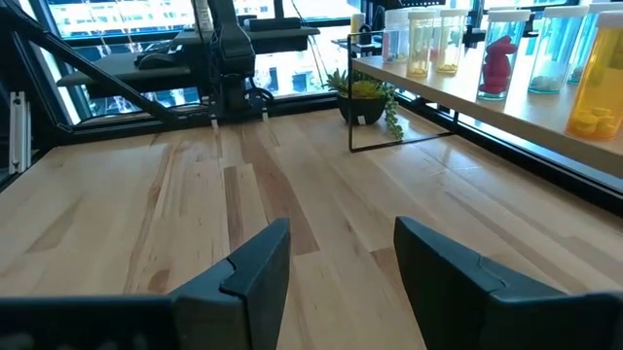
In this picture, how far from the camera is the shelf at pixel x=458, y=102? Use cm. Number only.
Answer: 26
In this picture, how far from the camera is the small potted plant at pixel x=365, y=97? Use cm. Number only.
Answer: 59
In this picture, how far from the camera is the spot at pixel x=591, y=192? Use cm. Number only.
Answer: 37
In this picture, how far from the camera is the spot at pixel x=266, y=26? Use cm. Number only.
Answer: 106
